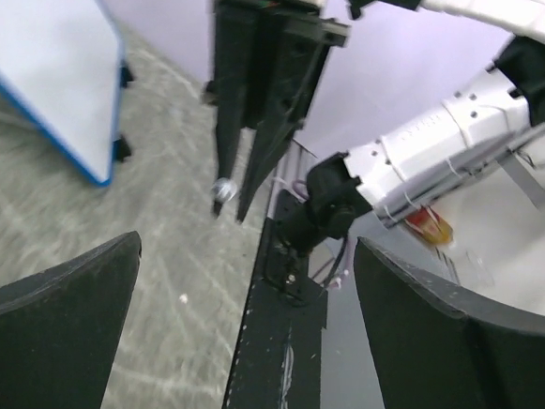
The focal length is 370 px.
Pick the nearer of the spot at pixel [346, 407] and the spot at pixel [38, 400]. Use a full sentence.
Between the spot at pixel [346, 407] and the spot at pixel [38, 400], the one closer to the camera is the spot at pixel [38, 400].
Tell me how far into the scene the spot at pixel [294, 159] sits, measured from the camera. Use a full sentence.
From the lens, the spot at pixel [294, 159] is about 28.8 in away.
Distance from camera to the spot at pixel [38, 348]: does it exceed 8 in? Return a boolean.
false
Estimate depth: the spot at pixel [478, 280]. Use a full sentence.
Seen from the camera, the spot at pixel [478, 280] lies at a depth of 30.9 in.
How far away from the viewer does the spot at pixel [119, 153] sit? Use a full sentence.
From the viewpoint of this photo, the spot at pixel [119, 153] is 16.7 in away.
